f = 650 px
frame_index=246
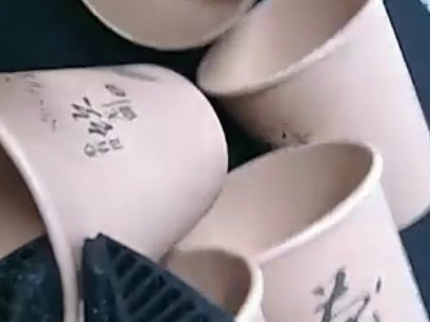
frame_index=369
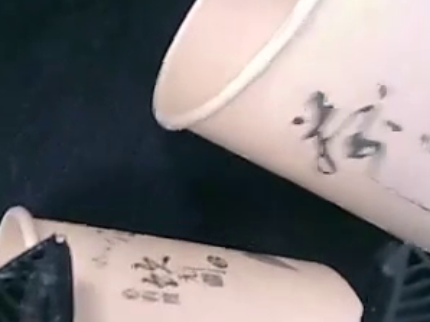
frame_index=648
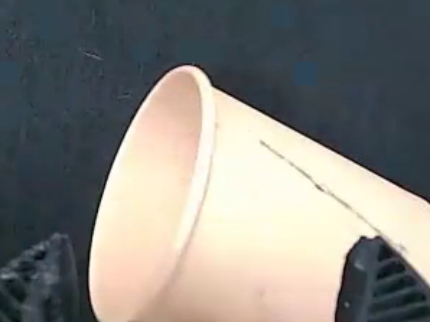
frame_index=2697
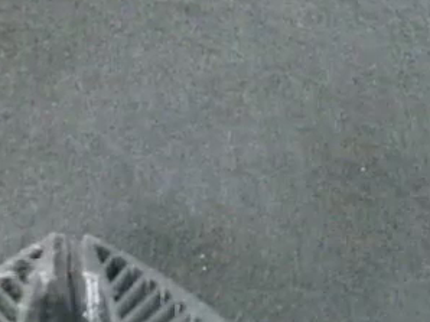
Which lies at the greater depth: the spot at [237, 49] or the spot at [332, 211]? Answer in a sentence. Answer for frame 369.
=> It's the spot at [332, 211].
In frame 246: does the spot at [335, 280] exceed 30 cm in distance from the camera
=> no
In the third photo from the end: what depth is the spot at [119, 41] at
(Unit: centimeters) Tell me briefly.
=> Depth: 19.1 cm.
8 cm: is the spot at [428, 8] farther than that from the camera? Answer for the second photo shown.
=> yes
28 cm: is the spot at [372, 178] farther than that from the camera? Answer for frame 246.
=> no
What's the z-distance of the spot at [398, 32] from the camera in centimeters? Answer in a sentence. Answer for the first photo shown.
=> It's roughly 39.0 cm from the lens.
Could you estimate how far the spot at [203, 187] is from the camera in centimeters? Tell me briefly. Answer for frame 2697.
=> Maybe 18.0 cm.
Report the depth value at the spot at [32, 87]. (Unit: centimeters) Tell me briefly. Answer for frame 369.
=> Looks like 18.4 cm.
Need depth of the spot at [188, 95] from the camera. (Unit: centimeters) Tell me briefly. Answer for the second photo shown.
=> Approximately 17.4 cm.
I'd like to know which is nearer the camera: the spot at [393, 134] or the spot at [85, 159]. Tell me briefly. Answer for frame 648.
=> Going with the spot at [85, 159].
